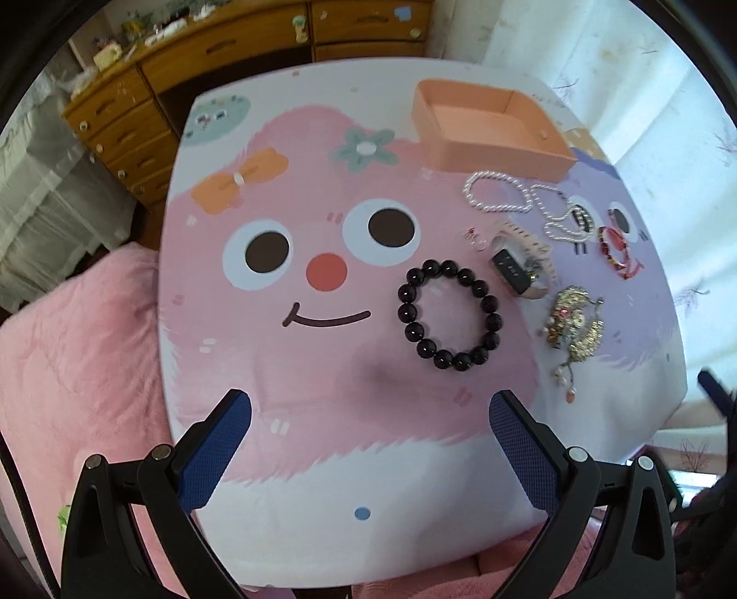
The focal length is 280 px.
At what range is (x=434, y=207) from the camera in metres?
0.251

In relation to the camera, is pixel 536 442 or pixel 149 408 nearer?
pixel 536 442

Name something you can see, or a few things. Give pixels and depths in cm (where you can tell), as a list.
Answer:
- pink watch (520,272): 22.8 cm
- red bracelet (615,247)
- pink quilt (78,368)
- empty orange tray (488,152): 23.1 cm
- gold ornament (573,325): 22.5 cm
- cartoon-print table (285,460): 19.6 cm

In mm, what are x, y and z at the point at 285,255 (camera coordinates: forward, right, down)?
(235, -71, -50)

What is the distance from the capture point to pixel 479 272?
0.776ft

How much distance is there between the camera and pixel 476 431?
20.5 cm

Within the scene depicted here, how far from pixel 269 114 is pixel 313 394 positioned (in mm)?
336

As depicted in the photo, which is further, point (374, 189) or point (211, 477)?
point (374, 189)

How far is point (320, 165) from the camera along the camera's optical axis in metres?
0.261

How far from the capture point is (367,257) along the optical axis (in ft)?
0.777

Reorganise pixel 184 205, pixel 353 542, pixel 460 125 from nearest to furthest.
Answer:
pixel 353 542, pixel 184 205, pixel 460 125

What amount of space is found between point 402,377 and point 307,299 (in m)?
0.098

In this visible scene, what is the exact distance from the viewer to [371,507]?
0.189 meters

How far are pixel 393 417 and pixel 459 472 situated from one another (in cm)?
7.4

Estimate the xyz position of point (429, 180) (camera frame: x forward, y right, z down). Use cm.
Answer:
(25.9, 6.3, -13.3)

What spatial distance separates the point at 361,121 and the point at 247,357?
0.930ft

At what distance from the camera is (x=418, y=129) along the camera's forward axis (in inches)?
10.72

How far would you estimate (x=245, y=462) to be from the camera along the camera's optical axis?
7.62 inches
